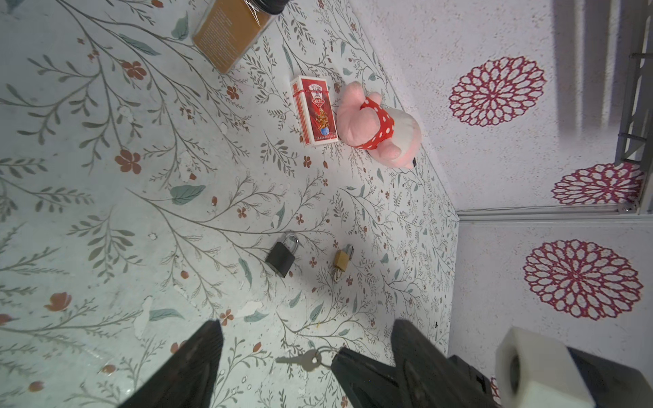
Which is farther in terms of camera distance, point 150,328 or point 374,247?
point 374,247

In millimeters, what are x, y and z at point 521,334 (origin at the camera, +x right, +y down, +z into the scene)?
(107, 62, 114)

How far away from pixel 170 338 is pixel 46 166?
0.515ft

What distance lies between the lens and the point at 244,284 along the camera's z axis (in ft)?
0.835

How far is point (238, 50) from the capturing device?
21.8cm

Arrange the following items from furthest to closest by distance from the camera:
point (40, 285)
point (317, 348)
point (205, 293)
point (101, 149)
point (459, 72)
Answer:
point (459, 72) > point (317, 348) > point (205, 293) > point (101, 149) > point (40, 285)

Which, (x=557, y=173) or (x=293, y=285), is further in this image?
(x=557, y=173)

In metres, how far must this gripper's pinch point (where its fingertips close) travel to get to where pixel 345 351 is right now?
0.097

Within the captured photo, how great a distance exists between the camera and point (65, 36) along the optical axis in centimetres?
17.1

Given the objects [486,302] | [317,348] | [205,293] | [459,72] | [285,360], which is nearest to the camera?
[205,293]

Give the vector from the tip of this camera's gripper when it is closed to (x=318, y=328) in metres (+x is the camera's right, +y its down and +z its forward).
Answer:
(0.016, 0.119, 0.233)

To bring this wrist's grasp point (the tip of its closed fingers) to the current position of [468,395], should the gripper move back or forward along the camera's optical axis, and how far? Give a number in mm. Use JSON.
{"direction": "back", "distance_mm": 38}

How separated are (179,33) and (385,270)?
18.43 inches

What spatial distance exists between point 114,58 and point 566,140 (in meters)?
0.858

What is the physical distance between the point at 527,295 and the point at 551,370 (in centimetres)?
80.8

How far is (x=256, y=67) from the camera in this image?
0.934ft

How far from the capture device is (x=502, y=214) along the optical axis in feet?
2.609

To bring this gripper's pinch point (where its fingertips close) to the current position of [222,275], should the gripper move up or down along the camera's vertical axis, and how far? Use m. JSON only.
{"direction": "down", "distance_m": 0.021}

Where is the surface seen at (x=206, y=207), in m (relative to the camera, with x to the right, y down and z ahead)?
(-0.102, 0.005, 0.233)

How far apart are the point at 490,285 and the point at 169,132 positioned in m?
0.943

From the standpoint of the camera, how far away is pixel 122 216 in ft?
0.612

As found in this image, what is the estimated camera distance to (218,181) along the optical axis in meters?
0.242

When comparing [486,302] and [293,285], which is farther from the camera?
[486,302]

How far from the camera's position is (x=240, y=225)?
25.6cm

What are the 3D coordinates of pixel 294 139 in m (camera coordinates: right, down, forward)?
(-0.018, -0.081, 0.318)

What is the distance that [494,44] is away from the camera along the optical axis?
17.81 inches

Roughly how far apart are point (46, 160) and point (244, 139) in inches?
6.24
